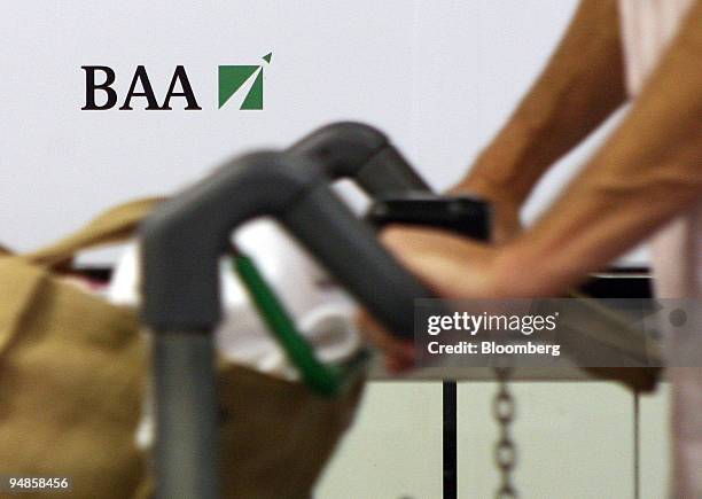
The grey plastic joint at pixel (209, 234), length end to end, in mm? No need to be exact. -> 132
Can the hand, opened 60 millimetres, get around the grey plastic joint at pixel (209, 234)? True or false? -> True.
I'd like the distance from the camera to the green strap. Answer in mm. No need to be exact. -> 1157
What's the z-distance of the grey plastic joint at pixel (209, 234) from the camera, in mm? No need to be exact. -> 1114
